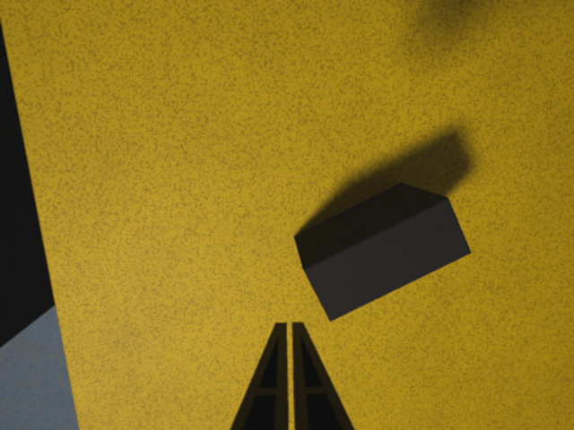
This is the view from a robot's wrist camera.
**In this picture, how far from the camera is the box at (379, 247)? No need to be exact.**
196 mm

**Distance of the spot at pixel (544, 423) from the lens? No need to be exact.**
305 mm

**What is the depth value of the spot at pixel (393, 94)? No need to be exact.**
252 mm

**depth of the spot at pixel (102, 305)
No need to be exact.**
269 mm

